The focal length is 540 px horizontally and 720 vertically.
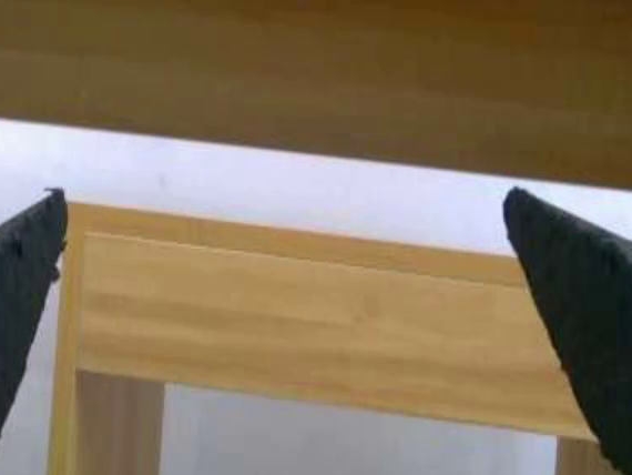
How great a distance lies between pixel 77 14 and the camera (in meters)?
0.698

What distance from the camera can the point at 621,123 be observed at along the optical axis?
75.4 centimetres

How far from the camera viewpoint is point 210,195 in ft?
3.340

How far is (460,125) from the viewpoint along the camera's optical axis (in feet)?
2.437

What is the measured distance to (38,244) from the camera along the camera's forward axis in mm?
106

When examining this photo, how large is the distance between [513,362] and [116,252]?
29.2 centimetres

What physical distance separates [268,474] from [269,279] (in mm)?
758

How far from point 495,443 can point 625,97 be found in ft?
1.820

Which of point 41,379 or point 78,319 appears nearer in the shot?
point 78,319

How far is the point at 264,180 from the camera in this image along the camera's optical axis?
1.024 metres

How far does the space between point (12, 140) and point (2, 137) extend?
21 mm

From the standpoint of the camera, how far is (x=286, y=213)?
1.027 meters

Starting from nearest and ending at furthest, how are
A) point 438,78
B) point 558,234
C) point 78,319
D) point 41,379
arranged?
point 558,234, point 78,319, point 438,78, point 41,379

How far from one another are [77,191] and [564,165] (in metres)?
0.825

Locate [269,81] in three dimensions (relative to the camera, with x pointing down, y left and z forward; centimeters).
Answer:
(-15.8, 6.4, 72.3)

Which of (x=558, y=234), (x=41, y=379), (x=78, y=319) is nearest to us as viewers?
(x=558, y=234)

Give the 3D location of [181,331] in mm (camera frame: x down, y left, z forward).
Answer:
(52, 99, 389)

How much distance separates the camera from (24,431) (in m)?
1.029

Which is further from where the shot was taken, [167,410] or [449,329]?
[167,410]

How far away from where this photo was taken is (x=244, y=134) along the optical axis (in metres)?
0.725

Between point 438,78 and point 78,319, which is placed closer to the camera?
point 78,319

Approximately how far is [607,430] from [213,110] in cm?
66.7

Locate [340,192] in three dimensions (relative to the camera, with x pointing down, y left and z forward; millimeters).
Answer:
(-65, -44, 1038)
